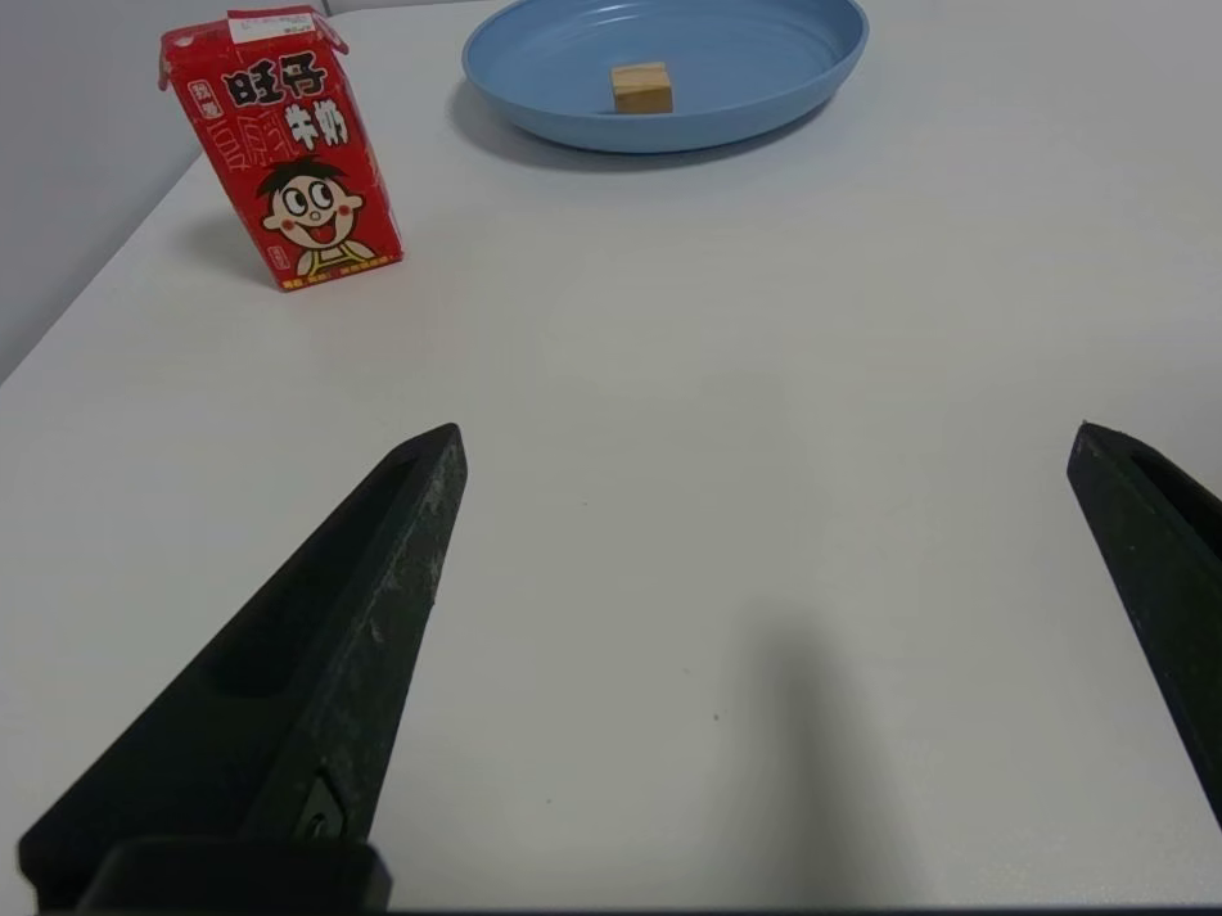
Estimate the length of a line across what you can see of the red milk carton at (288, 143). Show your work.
True size ≈ 5.2 cm
Edges: (210, 165), (363, 124)
Size in the image = sqrt((363 - 210)^2 + (165 - 124)^2) = 158 px
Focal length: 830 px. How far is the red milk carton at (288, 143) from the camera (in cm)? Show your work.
Depth = focal length * true size / size in the image = 830 * 5.2 / 158 = 27.3 cm
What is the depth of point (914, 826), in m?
0.17
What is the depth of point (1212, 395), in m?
0.25
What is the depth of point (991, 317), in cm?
28.0
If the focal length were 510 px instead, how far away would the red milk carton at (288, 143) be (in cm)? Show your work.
Depth = focal length * true size / size in the image = 510 * 5.2 / 158 = 16.8 cm
